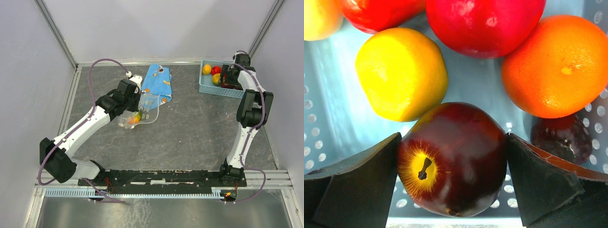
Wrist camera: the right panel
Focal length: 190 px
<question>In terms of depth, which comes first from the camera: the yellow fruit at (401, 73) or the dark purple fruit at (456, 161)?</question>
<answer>The dark purple fruit</answer>
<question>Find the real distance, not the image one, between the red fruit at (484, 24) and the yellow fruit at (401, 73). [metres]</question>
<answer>0.064 m</answer>
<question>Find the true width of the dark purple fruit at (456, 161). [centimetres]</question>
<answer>7.0 cm</answer>
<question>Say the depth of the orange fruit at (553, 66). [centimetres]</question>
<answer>12.6 cm</answer>
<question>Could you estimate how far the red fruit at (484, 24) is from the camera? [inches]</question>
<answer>4.3 in</answer>
